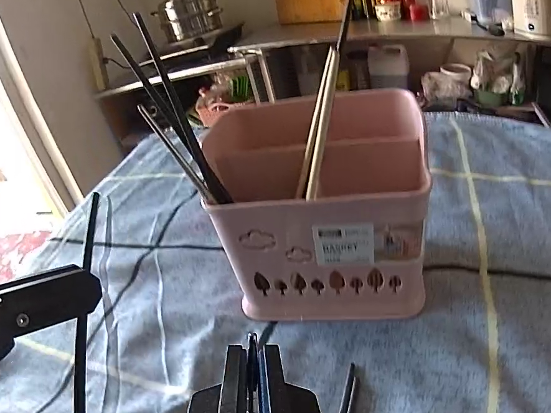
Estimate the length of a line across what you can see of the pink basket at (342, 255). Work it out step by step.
True size: about 13.7 cm
Opposite edges: (207, 211), (428, 202)
Apparent size = sqrt((428 - 207)^2 + (211 - 202)^2) = 221 px
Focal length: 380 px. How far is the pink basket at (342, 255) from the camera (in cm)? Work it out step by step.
Distance from the camera = focal length * true size / apparent size = 380 * 13.7 / 221 = 23.6 cm
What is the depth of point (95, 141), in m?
1.48
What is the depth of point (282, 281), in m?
0.28
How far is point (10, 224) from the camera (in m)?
2.37
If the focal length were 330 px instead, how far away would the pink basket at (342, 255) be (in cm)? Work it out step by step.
Distance from the camera = focal length * true size / apparent size = 330 * 13.7 / 221 = 20.5 cm
